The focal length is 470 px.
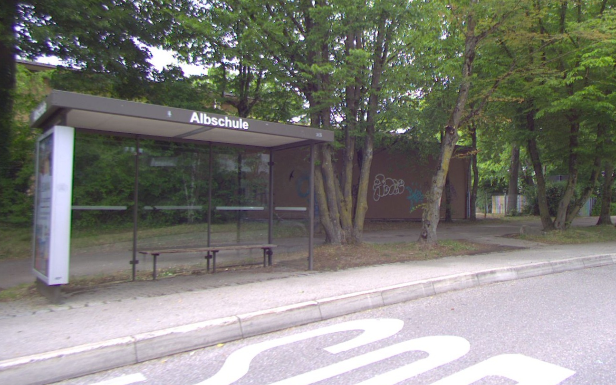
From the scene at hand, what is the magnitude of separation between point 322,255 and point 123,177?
6565 mm

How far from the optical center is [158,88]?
47.7 feet

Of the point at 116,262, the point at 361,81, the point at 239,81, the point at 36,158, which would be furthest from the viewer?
the point at 239,81

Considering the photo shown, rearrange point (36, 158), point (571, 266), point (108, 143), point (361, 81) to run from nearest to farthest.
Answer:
point (571, 266)
point (361, 81)
point (36, 158)
point (108, 143)

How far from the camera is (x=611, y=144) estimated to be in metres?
15.1

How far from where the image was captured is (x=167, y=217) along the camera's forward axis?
46.9 ft

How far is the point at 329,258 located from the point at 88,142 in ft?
24.1

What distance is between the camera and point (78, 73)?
426 inches

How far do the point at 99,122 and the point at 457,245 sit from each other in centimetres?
796

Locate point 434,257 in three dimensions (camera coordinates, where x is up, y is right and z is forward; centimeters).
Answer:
(-127, 255, 940)

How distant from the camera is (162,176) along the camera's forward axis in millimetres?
13900

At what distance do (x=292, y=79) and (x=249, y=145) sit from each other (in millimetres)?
1539

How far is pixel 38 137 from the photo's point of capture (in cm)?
1317

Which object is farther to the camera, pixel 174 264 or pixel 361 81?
pixel 361 81

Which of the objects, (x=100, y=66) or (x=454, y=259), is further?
(x=100, y=66)

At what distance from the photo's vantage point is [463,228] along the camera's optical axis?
16.9 metres

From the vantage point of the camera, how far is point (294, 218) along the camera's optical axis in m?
18.6

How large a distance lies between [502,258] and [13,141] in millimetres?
15255

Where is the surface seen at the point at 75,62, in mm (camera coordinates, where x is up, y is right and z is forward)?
(2722, -5050, 10580)

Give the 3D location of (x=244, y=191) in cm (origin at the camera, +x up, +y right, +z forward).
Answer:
(3, -214, 1611)

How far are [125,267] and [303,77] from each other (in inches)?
193

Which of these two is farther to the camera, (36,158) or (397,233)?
(397,233)

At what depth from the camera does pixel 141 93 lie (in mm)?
13013
